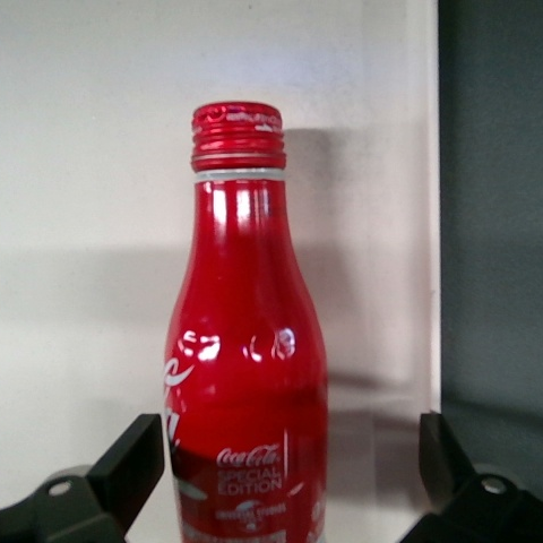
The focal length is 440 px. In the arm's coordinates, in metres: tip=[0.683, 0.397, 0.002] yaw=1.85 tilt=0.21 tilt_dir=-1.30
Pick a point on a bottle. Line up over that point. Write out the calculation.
Bottle: at (243, 375)
Where the gripper would land: (286, 421)
Offset right in the image ~ -0.002 m
Offset up in the image ~ 0.029 m
Image right, in the arm's axes = (cos(yaw), sin(yaw)) = (cos(1.85), sin(1.85)) = (-0.276, 0.961)
Image up, in the arm's axes = (-sin(yaw), cos(yaw)) = (-0.961, -0.276)
Move = offset right * image right + offset up * image up = -0.002 * (-0.276, 0.961) + 0.029 * (-0.961, -0.276) = (-0.027, -0.010) m
Target = tip + move = (0.683, 0.397) + (-0.027, -0.010) = (0.656, 0.387) m
Distance to move = sqrt((-0.027)**2 + (-0.010)**2) = 0.029 m
Lined up before the move (within 0.02 m)? 0.029 >= 0.02, so no
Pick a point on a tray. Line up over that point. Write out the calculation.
Tray: at (61, 170)
Where the gripper would land: (286, 421)
Offset right in the image ~ -0.106 m
Offset up in the image ~ 0.095 m
Image right, in the arm's axes = (cos(yaw), sin(yaw)) = (cos(1.85), sin(1.85)) = (-0.276, 0.961)
Image up, in the arm's axes = (-sin(yaw), cos(yaw)) = (-0.961, -0.276)
Move = offset right * image right + offset up * image up = -0.106 * (-0.276, 0.961) + 0.095 * (-0.961, -0.276) = (-0.062, -0.128) m
Target = tip + move = (0.683, 0.397) + (-0.062, -0.128) = (0.621, 0.269) m
Distance to move = sqrt((-0.062)**2 + (-0.128)**2) = 0.142 m
Lined up before the move (within 0.02 m)? 0.142 >= 0.02, so no
